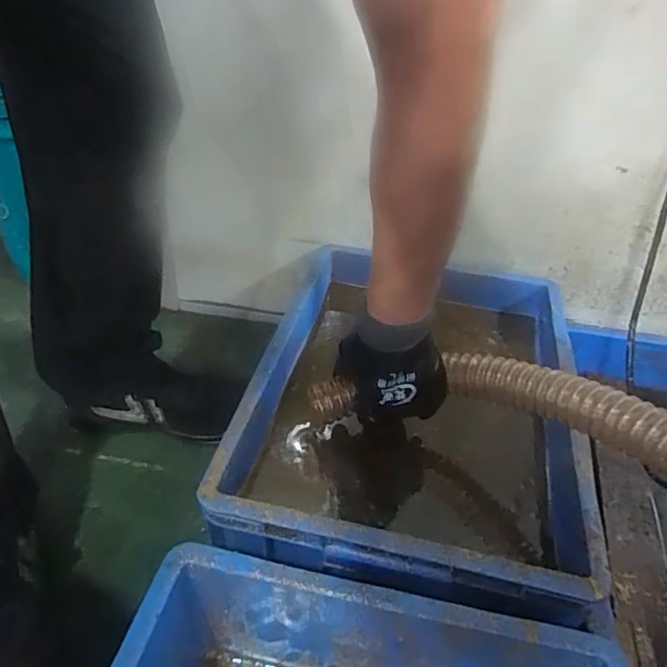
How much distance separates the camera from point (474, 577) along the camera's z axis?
1.458 ft

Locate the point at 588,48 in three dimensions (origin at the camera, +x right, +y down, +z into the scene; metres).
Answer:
(0.300, -0.336, 0.623)

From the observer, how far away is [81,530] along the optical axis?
63.6cm

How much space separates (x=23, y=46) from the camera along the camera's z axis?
1.526 feet

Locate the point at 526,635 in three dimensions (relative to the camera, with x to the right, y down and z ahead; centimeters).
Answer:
(14.6, 22.8, 40.3)

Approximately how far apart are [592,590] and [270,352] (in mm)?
394

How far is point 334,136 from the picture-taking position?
29.79 inches

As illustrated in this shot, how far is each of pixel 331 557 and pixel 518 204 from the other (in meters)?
0.54

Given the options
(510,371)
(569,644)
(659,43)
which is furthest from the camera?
(659,43)

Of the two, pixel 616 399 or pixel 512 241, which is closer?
pixel 616 399

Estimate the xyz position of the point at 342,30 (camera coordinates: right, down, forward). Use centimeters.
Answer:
(1.2, -38.1, 66.6)

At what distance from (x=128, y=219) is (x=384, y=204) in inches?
10.96

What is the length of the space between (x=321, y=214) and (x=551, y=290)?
0.35 m

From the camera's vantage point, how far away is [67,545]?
647mm

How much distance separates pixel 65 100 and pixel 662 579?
0.78m

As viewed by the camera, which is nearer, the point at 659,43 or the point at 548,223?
the point at 659,43

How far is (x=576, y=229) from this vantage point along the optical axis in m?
0.74

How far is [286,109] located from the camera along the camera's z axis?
2.460ft

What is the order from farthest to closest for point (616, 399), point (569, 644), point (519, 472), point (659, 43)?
point (519, 472)
point (659, 43)
point (616, 399)
point (569, 644)

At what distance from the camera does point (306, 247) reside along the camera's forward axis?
839 millimetres

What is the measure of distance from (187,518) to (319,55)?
613 mm

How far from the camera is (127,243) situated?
1.759ft

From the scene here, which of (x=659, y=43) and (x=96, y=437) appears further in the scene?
(x=96, y=437)
